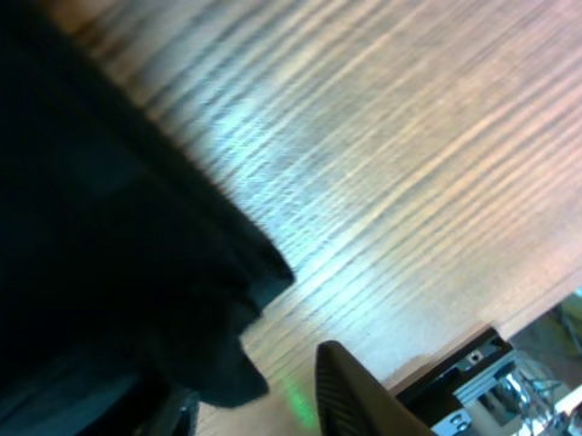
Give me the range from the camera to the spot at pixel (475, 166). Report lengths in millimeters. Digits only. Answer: 150
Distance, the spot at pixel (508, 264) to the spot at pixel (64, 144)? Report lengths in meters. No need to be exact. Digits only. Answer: 0.23
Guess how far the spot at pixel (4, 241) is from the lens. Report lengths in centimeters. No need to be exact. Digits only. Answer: 8
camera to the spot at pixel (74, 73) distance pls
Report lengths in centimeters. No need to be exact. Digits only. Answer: 7
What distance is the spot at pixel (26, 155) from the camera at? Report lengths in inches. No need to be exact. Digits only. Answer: 3
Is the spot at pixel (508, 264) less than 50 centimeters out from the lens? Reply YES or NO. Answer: YES
